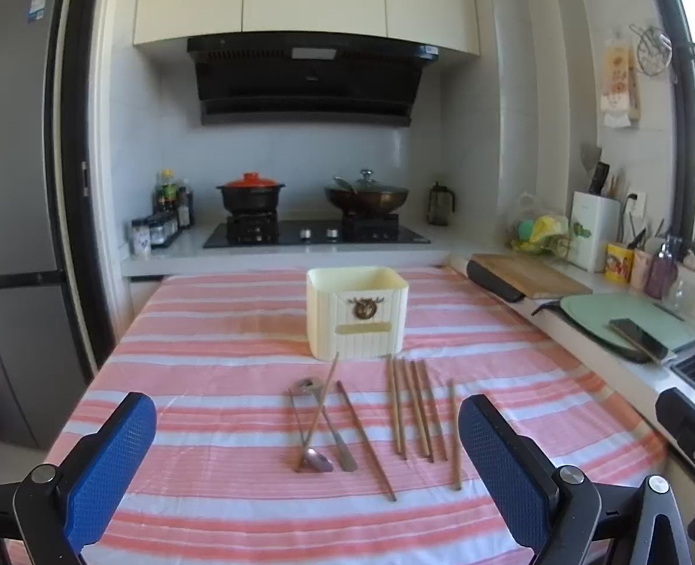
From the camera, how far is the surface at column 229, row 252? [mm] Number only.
1022
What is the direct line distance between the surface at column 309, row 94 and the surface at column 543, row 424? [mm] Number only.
1342
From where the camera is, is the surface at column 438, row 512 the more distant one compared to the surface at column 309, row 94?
No.
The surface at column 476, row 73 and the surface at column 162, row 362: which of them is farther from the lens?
surface at column 476, row 73
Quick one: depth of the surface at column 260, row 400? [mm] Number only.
489
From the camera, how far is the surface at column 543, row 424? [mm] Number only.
445
